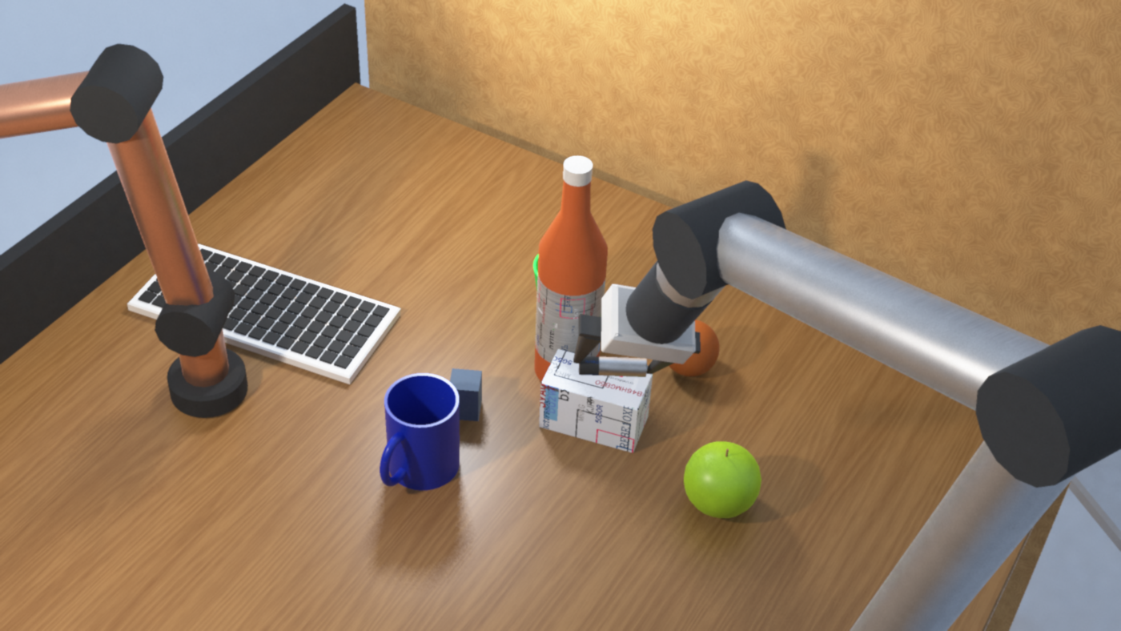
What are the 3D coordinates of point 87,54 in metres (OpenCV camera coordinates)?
(-1.218, -0.673, 3.871)

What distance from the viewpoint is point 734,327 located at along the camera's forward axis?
1.835m

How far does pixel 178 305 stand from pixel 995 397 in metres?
0.959

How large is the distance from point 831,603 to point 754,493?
137 mm

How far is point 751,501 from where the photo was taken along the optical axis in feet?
5.203

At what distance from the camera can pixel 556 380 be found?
165.8 centimetres

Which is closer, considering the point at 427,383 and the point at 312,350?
the point at 427,383

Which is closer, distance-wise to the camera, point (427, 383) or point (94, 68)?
point (94, 68)

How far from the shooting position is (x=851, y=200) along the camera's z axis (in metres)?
1.909

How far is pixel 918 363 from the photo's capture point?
991 mm

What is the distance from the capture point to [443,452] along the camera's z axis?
159.9 cm

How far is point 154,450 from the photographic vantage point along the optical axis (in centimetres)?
165.6

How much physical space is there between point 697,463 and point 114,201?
77.6 centimetres

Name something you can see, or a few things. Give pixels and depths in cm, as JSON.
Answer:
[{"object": "mug", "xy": [421, 445], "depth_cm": 157.9}, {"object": "keyboard", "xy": [290, 316], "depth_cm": 179.5}]

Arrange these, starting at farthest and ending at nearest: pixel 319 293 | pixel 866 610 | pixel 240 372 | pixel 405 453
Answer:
pixel 319 293 → pixel 240 372 → pixel 405 453 → pixel 866 610

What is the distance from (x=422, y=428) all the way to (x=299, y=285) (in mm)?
360

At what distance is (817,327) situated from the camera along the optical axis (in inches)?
43.08

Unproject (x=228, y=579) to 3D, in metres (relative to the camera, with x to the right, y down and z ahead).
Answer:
(-0.339, 0.269, 1.534)
